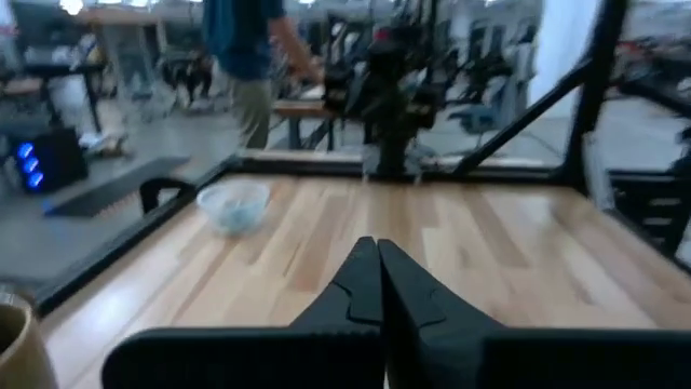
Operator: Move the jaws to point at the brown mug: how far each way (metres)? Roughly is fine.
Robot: 0.21 left; 0.09 down
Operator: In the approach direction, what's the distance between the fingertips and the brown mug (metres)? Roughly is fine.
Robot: 0.08
